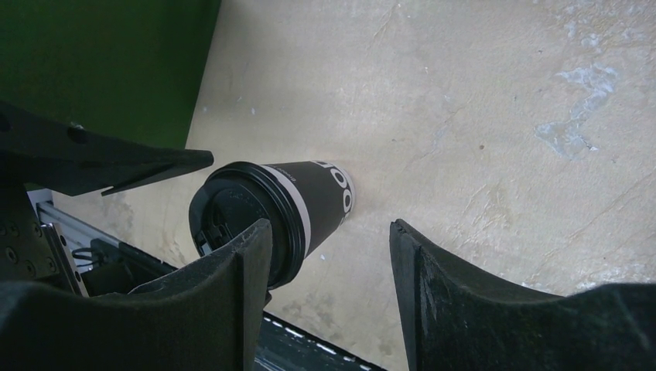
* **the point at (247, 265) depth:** 11 centimetres.
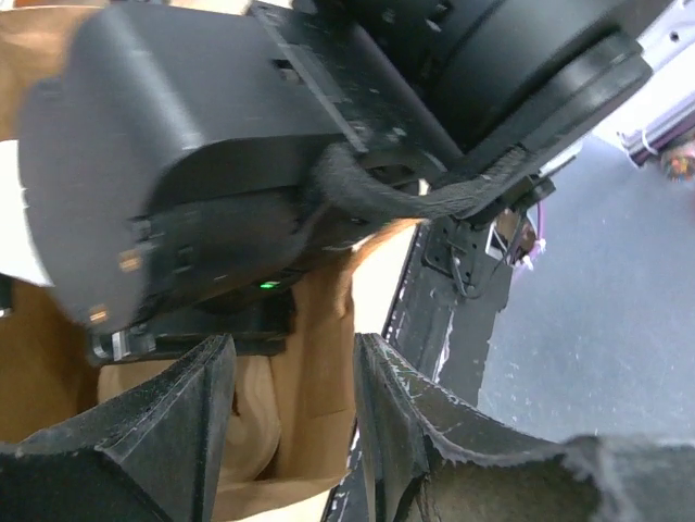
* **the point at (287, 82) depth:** 10 centimetres.
